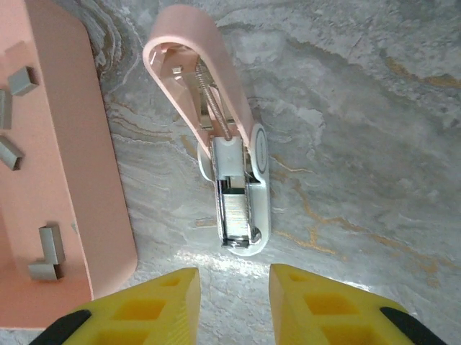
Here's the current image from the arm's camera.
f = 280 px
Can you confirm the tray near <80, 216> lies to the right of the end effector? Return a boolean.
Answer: False
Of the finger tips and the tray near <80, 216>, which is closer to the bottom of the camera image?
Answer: The finger tips
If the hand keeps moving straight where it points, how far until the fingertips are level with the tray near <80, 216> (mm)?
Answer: 42
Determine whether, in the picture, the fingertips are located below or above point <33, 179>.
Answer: Below
